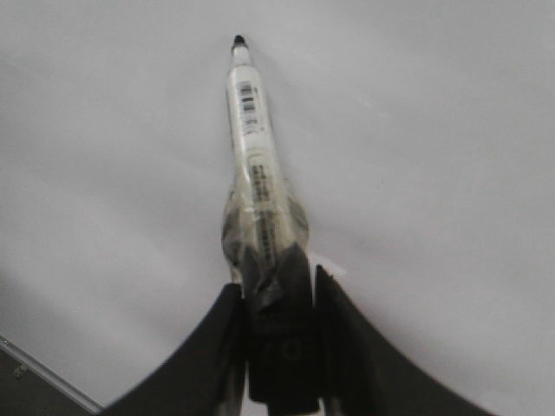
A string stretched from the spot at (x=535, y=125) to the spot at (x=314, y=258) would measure 11.1 centimeters.
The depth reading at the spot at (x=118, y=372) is 34.1 centimeters.
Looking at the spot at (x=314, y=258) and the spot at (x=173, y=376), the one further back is the spot at (x=314, y=258).
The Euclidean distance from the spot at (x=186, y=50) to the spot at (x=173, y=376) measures 16.0 centimeters.
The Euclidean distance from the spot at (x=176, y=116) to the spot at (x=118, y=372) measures 23.1 centimeters.
